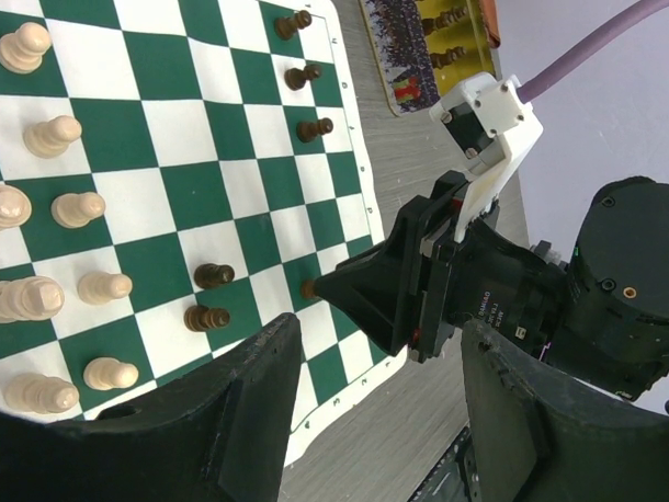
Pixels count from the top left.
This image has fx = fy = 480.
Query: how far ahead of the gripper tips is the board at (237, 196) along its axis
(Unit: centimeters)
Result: Estimated 14.9cm.
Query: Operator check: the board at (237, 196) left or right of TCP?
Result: Left, judging by the image.
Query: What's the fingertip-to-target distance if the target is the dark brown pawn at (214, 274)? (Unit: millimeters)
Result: 156mm.
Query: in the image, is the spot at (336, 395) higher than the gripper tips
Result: No.
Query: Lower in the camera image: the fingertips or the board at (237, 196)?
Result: In the camera image, the fingertips appear lower than the board at (237, 196).
